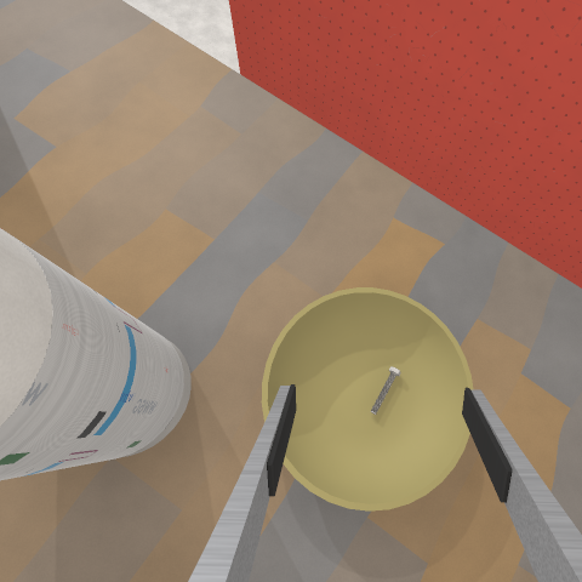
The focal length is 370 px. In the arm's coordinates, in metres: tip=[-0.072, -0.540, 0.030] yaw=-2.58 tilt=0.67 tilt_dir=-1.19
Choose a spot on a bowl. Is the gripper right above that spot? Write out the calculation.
Bowl: pixel (346, 389)
Spot straight below the gripper: (349, 408)
Error right in the image ≈ -0.003 m
Error up in the image ≈ 0.011 m
Image right, in the arm's axes = (cos(yaw), sin(yaw)) = (cos(-2.58), sin(-2.58)) = (-0.846, -0.533)
Image up, in the arm's axes = (-sin(yaw), cos(yaw)) = (0.533, -0.846)
Move = error right · image right + error up · image up = -0.003 · (-0.846, -0.533) + 0.011 · (0.533, -0.846) = (0.008, -0.008) m
Goal = tip + move = (-0.072, -0.540) + (0.008, -0.008) = (-0.064, -0.548) m
Length of the move = √(0.008² + (-0.008)²) = 0.011 m
Lined up (within 0.02 m)? 0.011 < 0.02, so yes
